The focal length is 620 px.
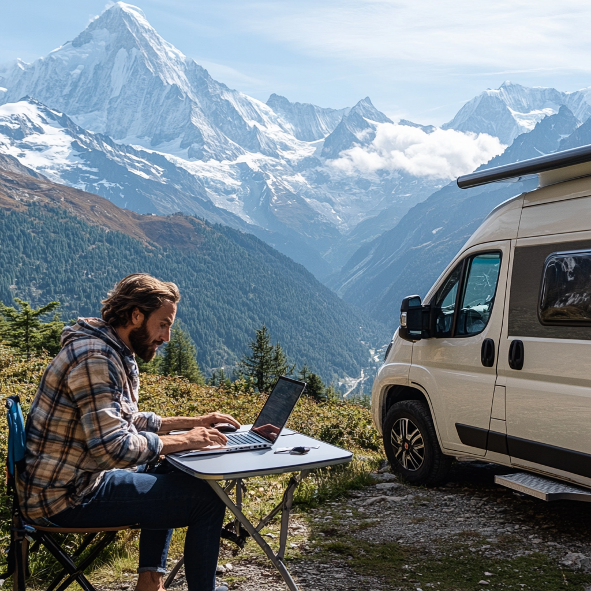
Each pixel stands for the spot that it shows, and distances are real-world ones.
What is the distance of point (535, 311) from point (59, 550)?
13.3 ft

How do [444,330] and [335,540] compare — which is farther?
[444,330]

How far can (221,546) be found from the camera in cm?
511

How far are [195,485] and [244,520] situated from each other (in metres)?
0.37

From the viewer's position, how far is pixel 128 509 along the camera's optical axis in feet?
11.1

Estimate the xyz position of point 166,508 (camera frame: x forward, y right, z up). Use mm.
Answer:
(3439, -715, -1183)

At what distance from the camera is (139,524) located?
3422mm

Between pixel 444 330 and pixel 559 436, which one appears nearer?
pixel 559 436

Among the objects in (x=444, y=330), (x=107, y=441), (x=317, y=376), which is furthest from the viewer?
(x=317, y=376)

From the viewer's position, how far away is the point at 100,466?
3.27 meters

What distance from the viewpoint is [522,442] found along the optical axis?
5.27 meters

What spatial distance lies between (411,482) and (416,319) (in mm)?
1882

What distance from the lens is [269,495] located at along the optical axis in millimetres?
6594

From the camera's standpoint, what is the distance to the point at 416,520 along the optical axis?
5809 millimetres

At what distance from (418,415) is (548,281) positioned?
2.16 m

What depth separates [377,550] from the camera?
16.8 feet

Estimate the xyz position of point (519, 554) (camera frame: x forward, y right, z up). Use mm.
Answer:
(4906, 1774, -2053)

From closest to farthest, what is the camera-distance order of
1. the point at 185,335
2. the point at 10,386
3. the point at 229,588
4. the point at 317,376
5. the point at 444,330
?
the point at 229,588, the point at 444,330, the point at 10,386, the point at 317,376, the point at 185,335

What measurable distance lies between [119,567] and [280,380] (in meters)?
1.89

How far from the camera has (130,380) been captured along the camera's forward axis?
11.9ft

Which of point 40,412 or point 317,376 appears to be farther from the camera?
point 317,376

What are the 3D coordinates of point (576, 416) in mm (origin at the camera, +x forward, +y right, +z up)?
(4785, 2167, -933)

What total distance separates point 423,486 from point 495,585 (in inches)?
93.8
